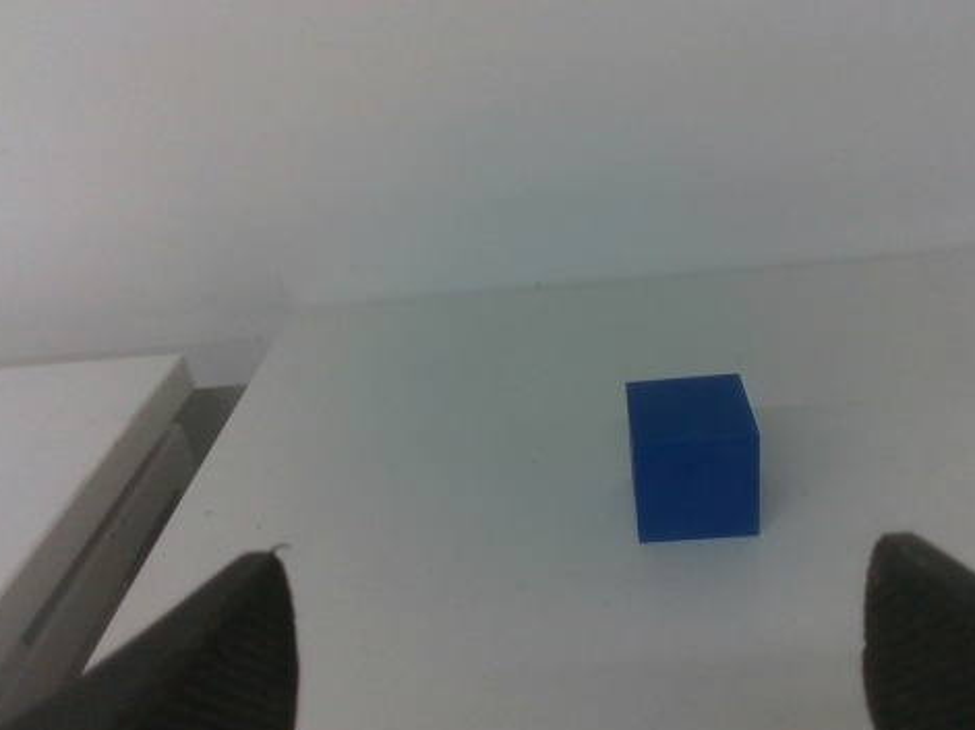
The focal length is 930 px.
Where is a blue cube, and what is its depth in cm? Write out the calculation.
Position in the image: (692, 455)
Edges: (690, 376), (702, 537)
Span in the image = √((702 − 690)² + (537 − 376)²) = 161 px
True span ≈ 6.8 cm
Distance = focal length × true span / span in the image = 930 × 6.8 / 161 = 39.3 cm
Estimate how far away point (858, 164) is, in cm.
59.2
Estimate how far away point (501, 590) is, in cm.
38.7
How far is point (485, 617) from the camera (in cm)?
37.5
